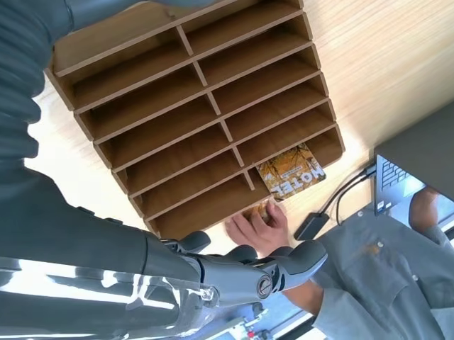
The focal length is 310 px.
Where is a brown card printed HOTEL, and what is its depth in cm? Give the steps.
Pixel: (290, 173)
Endpoints: (265, 185), (316, 160)
Span in the image = sqrt((316 - 265)^2 + (185 - 160)^2) = 57 px
Physical span: about 5.6 cm
Distance from the camera = focal length * physical span / span in the image = 310 * 5.6 / 57 = 30.5 cm
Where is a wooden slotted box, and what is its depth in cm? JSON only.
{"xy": [155, 99], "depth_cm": 26.2}
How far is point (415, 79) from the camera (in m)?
0.49
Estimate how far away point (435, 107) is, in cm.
55.1
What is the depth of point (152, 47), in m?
0.27
